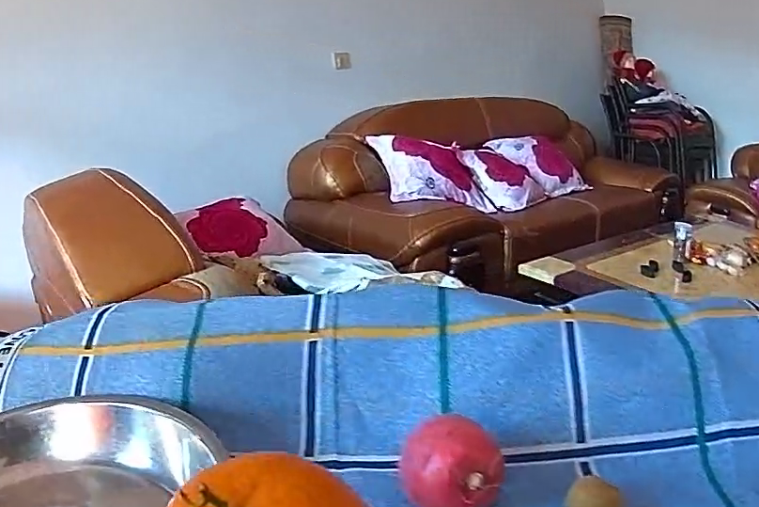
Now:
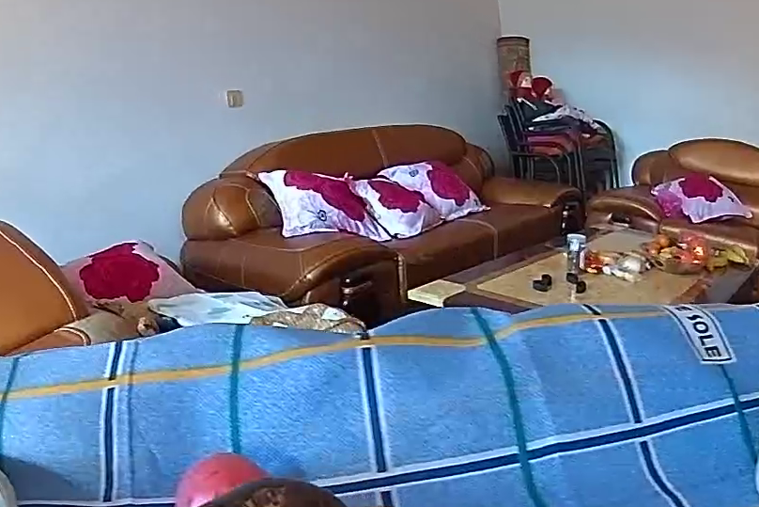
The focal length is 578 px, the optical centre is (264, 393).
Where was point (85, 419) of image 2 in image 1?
[285, 371]
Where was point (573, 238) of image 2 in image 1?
[680, 226]
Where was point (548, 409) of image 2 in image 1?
[723, 396]
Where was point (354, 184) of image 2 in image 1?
[461, 154]
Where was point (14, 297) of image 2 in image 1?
[130, 245]
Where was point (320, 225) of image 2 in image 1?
[428, 192]
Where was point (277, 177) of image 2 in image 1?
[385, 141]
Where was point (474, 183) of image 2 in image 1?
[578, 162]
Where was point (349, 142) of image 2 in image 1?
[456, 111]
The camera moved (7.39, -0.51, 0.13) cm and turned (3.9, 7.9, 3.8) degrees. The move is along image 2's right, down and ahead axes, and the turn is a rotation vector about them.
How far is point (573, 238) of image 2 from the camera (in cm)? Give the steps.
Same point in image 1: (680, 226)
Lens distortion: too large to triangulate
Depth by eye ~ 152.6 cm
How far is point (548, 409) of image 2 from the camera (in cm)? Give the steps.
Same point in image 1: (723, 396)
Lens distortion: too large to triangulate
Depth by eye ~ 29.2 cm
